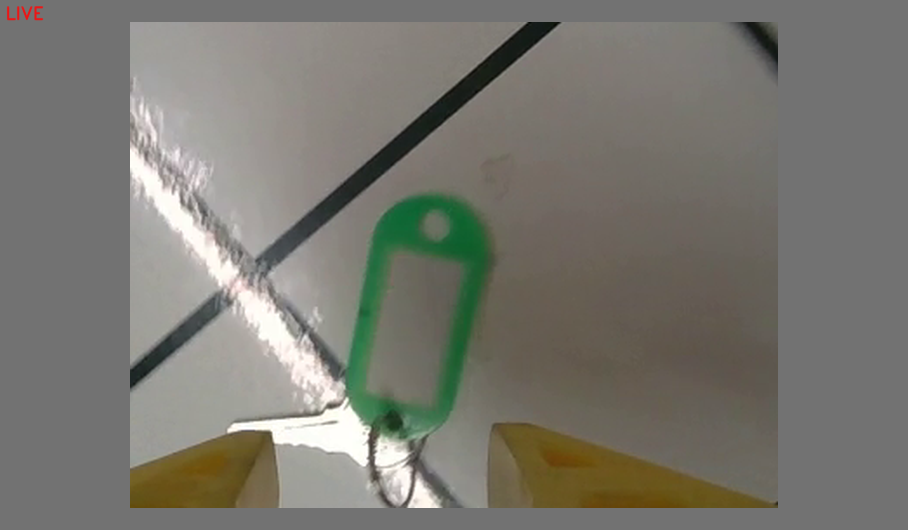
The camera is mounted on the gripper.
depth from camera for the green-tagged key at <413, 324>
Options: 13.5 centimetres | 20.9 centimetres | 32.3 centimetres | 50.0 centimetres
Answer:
13.5 centimetres
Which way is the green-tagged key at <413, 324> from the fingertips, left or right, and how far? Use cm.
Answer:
0.7 centimetres right
